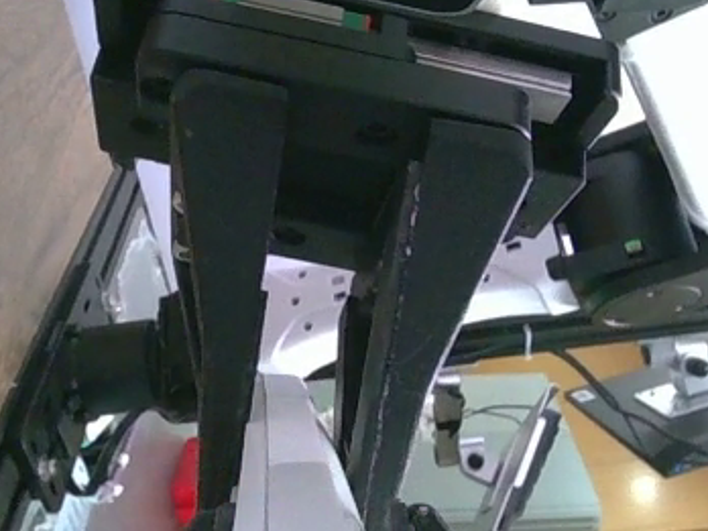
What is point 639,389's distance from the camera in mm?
1016

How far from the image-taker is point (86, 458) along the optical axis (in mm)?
563

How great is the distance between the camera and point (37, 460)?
0.466 metres

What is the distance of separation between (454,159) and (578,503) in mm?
4436

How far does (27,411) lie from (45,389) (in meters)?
0.030

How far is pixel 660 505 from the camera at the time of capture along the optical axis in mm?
4388

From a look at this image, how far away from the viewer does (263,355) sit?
1.576 feet

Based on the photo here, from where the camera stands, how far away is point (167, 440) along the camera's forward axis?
0.788 meters

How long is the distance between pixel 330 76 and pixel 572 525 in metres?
4.436

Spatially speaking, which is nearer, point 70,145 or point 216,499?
point 216,499

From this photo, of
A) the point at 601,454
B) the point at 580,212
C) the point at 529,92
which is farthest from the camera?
the point at 601,454

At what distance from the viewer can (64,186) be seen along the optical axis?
1.978ft

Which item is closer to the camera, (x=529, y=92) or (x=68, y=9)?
(x=529, y=92)

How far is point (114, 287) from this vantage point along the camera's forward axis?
680 mm

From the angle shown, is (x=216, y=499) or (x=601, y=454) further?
(x=601, y=454)

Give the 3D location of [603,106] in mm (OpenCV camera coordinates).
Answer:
(48, -31, 158)

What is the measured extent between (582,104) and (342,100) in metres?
0.051

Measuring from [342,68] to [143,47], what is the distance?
0.035m

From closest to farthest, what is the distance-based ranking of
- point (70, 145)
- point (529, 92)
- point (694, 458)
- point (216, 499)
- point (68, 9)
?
point (216, 499) → point (529, 92) → point (70, 145) → point (68, 9) → point (694, 458)

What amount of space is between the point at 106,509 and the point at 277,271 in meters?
0.249

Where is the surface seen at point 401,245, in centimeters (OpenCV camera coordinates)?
(0.8, -0.3, 13.7)

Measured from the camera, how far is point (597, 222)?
1.377 feet

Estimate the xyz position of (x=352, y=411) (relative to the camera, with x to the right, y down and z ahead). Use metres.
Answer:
(0.000, 0.029, 0.159)
